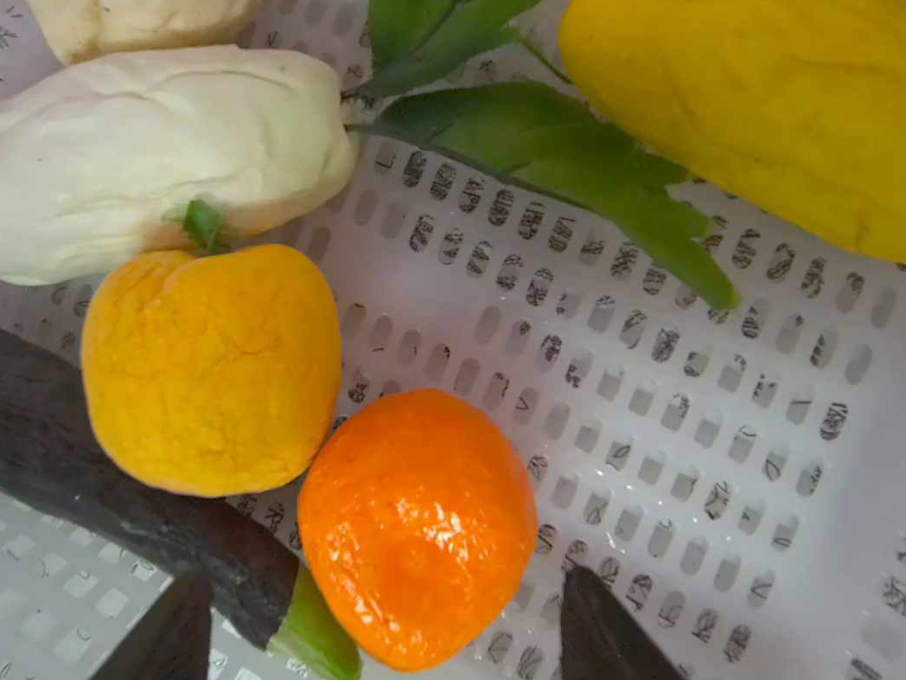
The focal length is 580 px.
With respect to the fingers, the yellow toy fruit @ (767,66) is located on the right.
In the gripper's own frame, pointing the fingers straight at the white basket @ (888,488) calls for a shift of 135 mm to the right and 30 mm down.
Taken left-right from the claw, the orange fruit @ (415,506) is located 8 mm to the right.
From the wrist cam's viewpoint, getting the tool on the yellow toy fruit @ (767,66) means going up.
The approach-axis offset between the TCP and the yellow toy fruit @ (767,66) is 61 mm.
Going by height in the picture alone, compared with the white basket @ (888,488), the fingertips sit lower.
